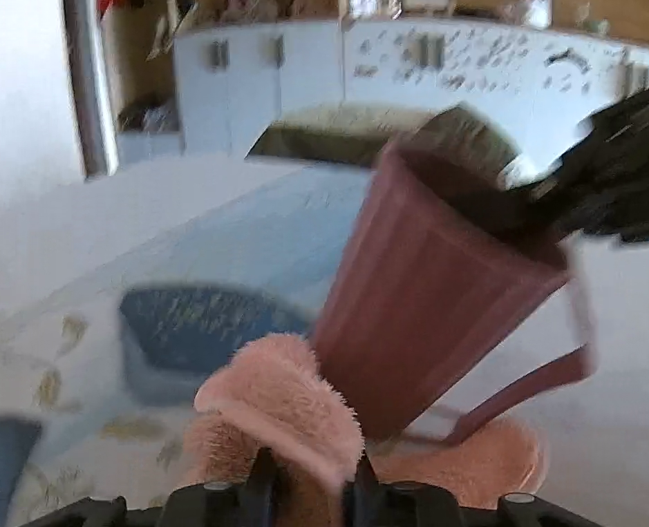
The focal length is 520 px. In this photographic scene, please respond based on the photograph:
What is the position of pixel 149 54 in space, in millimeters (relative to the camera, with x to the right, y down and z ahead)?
(-1032, -1296, 2835)

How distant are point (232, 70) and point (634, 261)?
91.44 inches

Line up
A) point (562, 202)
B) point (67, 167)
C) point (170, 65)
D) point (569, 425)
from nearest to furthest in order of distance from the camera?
point (562, 202) < point (569, 425) < point (67, 167) < point (170, 65)

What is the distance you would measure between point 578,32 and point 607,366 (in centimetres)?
185.1

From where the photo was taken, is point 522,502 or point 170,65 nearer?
point 522,502

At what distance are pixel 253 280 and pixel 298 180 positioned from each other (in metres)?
0.250

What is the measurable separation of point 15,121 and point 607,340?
138.7 centimetres

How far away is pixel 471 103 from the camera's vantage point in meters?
1.934

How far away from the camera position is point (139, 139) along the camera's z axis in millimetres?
2912

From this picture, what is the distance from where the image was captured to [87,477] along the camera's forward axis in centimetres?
20.5

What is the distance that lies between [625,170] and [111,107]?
10.839 ft

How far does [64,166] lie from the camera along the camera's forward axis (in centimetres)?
134.0

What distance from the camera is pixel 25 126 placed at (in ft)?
3.919

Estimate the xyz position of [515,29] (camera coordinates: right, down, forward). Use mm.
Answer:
(721, -917, 1747)

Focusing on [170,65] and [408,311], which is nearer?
[408,311]

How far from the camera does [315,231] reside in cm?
45.6

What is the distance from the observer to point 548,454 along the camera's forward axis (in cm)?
21.4

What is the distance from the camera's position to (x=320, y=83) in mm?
2212

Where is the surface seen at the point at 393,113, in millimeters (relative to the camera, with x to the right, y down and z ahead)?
(113, -248, 824)

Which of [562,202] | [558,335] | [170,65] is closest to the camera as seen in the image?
[562,202]

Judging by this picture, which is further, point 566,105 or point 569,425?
point 566,105

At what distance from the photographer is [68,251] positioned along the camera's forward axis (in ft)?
1.454

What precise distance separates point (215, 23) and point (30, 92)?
4.956 ft
